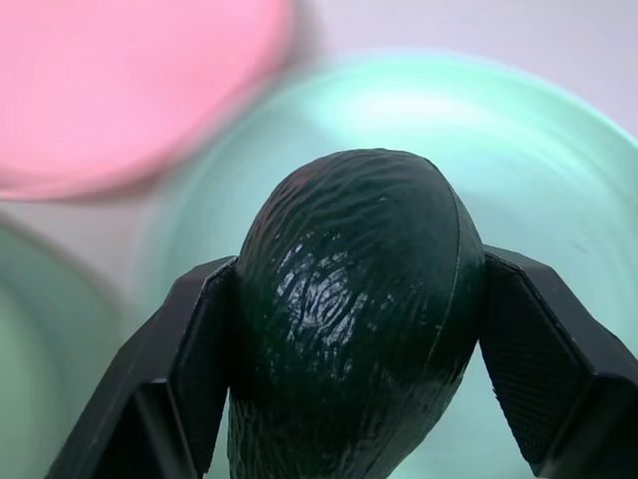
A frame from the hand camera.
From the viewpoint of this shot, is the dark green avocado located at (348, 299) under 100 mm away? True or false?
true
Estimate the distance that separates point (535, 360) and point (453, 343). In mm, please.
The distance separating point (535, 360) and point (453, 343) is roughly 14 mm.
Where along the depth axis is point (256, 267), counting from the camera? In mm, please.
Along the camera's viewing axis, point (256, 267) is 76 mm out.
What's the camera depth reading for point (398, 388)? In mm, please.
The distance between the lens and point (398, 388) is 67 mm.
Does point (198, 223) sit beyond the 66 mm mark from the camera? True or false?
true
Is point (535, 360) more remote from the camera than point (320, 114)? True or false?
false
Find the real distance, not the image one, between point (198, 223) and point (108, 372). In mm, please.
The straight-line distance between point (198, 223) and point (108, 372) is 100 mm.
